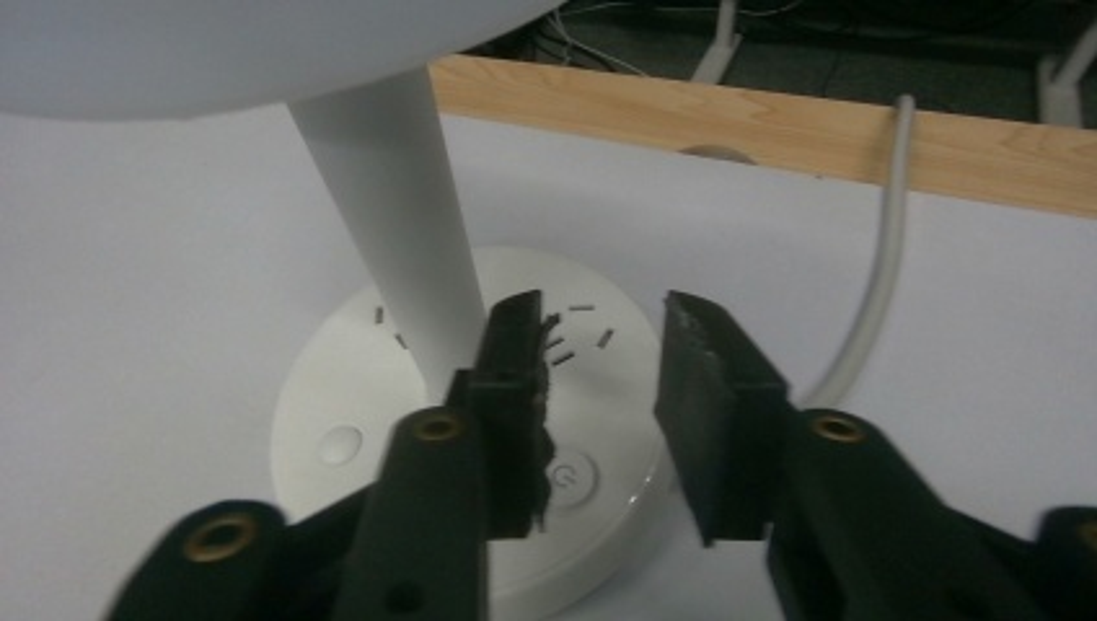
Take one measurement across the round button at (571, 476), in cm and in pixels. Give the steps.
True size ≈ 1.4 cm
Opposite edges: (571, 448), (571, 505)
Size in pixels = 505 - 448 = 57 px
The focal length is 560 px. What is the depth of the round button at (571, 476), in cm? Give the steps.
Distance from the camera = focal length × true size / size in pixels = 560 × 1.4 / 57 = 13.8 cm
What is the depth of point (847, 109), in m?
0.313
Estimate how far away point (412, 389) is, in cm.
16.2
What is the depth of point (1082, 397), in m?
0.174
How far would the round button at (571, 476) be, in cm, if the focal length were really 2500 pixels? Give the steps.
Distance from the camera = focal length × true size / size in pixels = 2500 × 1.4 / 57 = 61.4 cm
